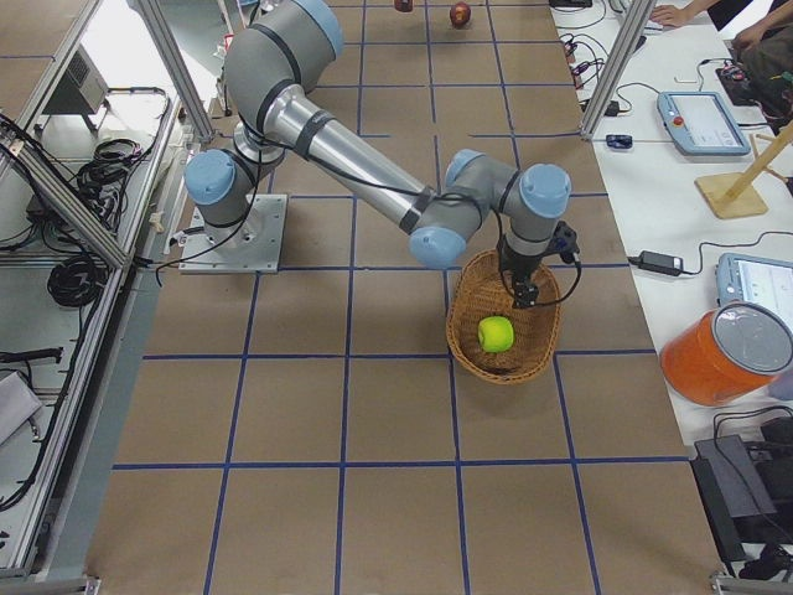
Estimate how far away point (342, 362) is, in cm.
105.6
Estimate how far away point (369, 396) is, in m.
1.020
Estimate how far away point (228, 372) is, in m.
1.047
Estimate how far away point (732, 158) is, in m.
1.457
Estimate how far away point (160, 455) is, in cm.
95.7
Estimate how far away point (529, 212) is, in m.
0.709
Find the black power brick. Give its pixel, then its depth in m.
(653, 262), 1.252 m
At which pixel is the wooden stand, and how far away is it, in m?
(739, 193), 1.363 m
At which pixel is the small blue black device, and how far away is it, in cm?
(612, 140), 149.6 cm
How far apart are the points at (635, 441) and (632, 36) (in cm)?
96.4
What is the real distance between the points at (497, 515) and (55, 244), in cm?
214.6
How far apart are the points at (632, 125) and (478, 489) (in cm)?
131.9
